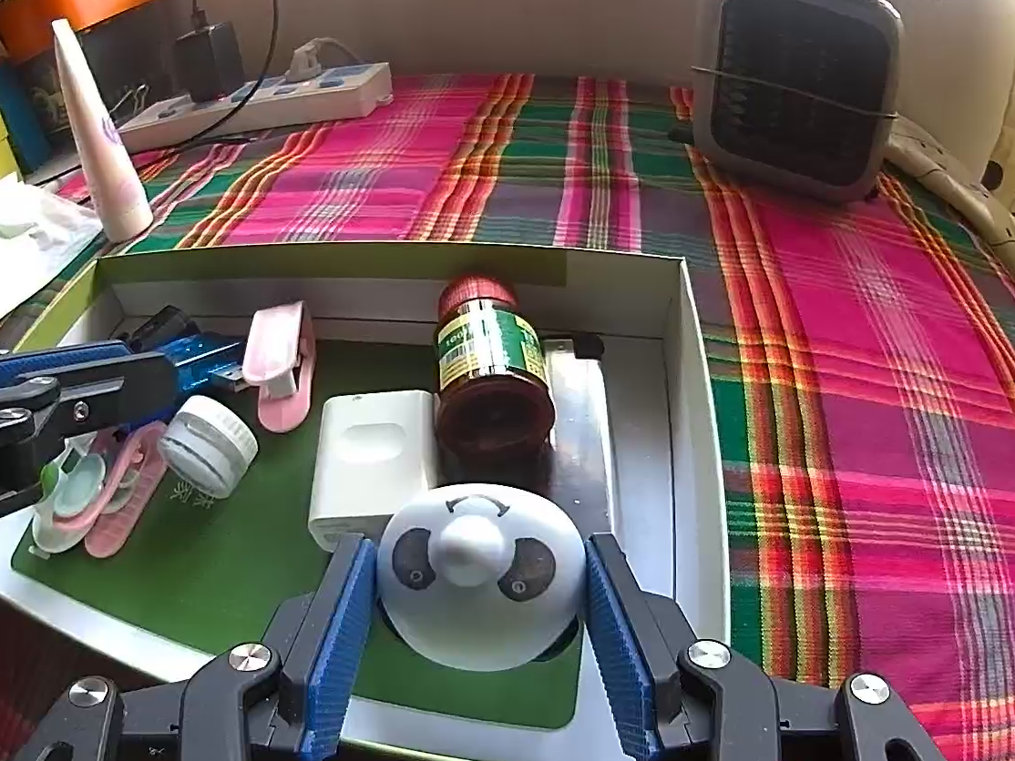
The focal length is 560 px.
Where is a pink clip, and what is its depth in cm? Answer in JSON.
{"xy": [281, 337], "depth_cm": 16.9}
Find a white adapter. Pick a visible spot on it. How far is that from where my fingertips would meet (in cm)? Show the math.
Where the fingertips would meet: pixel (476, 562), depth ≈ 12.9 cm
White adapter: pixel (376, 440), depth ≈ 14.3 cm
Ahead = object depth - fingertip depth = 14.3 - 12.9 = 1.4 cm
Right of the fingertips ≈ -2.5 cm
Down from the fingertips ≈ -2.8 cm
Total distance = √(ahead² + right² + down²) = √(1.4² + (-2.5)² + (-2.8)²) = 4.0 cm
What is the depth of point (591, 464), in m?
0.14
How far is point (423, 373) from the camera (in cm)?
18.6
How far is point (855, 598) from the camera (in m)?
0.12
